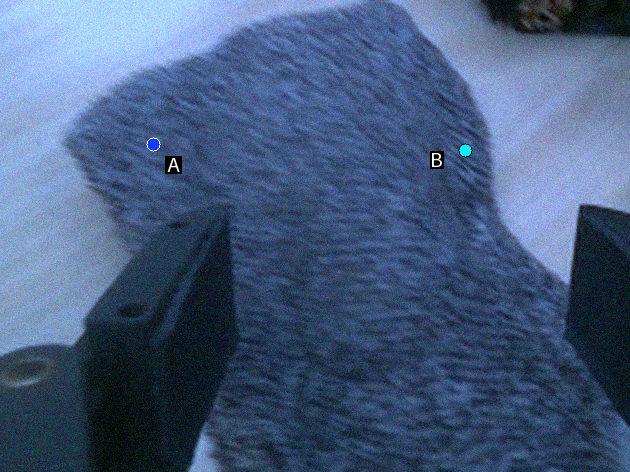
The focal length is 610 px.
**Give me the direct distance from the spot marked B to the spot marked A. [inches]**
3.0

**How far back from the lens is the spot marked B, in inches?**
5.8

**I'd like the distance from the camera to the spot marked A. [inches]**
5.7

